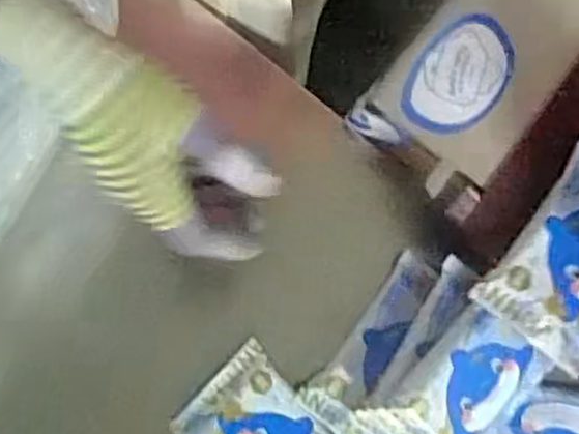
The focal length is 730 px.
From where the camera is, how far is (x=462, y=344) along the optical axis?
21.25 inches

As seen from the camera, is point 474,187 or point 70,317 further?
point 70,317

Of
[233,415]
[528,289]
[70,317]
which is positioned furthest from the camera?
[70,317]

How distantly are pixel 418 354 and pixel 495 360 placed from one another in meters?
0.055

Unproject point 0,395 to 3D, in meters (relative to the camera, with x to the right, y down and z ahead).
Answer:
(-0.308, 0.187, 0.795)

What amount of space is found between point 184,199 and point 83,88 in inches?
2.96

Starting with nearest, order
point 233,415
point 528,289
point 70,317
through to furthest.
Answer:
1. point 528,289
2. point 233,415
3. point 70,317

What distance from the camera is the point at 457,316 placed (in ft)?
1.799

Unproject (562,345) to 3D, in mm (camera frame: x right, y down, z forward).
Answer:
(181, 83, 506)

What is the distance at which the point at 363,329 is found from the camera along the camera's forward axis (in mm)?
566

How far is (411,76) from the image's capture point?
53.1cm

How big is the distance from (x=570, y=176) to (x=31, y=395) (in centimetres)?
61.5

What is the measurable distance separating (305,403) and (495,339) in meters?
0.146

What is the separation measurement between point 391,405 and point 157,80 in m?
0.299

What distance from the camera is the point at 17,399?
2.662ft

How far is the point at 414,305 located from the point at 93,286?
1.471ft

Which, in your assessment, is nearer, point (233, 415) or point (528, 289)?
point (528, 289)

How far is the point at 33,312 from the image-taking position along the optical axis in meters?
0.825

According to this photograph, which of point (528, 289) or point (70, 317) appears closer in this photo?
point (528, 289)

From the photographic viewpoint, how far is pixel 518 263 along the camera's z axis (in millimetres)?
505

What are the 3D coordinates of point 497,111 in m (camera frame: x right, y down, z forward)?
(0.151, -0.078, 0.529)

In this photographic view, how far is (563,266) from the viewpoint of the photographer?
50.4 centimetres

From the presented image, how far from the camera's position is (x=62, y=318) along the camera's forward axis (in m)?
0.855
